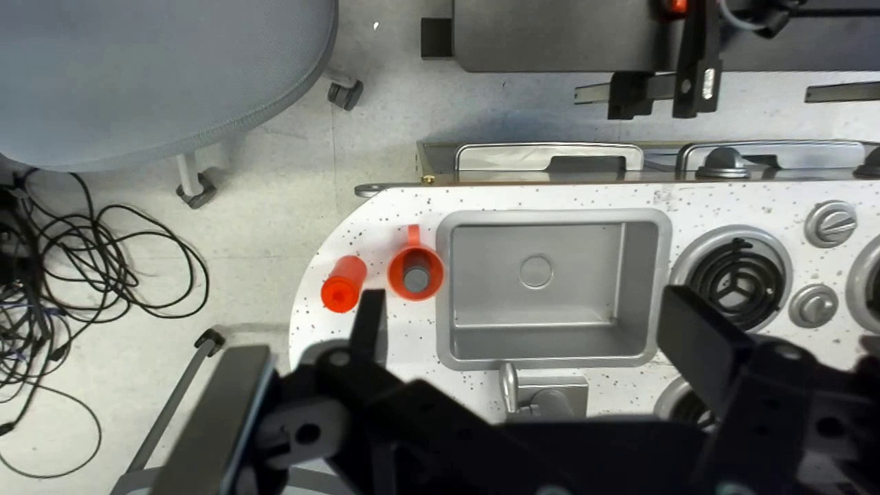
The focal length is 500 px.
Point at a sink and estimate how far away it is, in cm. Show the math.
Pixel: (550, 216)
Edge pixels: (552, 210), (555, 366)
Apparent size = √((555 - 552)² + (366 - 210)²) = 156 px
Physical size ≈ 17.9 cm
Distance from the camera = focal length · physical size / apparent size = 500 · 17.9 / 156 = 57.4 cm
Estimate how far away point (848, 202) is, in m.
0.536
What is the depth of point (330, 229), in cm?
109.5
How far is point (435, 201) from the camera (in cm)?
52.0
